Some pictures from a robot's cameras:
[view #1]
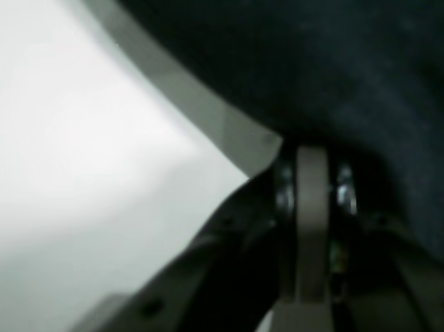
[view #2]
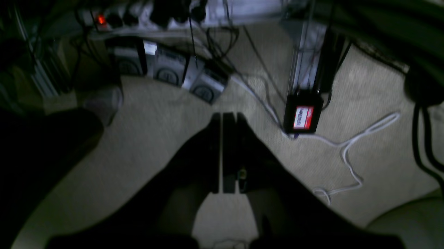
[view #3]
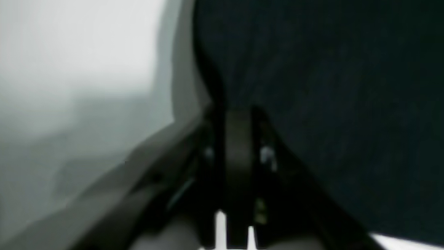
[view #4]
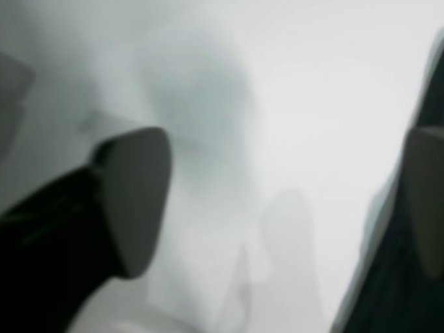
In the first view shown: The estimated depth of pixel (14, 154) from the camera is 13 cm.
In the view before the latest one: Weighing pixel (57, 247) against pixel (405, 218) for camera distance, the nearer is pixel (57, 247).
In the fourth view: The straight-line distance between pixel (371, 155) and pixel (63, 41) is 21 cm.
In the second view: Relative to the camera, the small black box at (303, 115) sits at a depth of 52 cm.
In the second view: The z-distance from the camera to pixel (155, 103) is 62 cm.
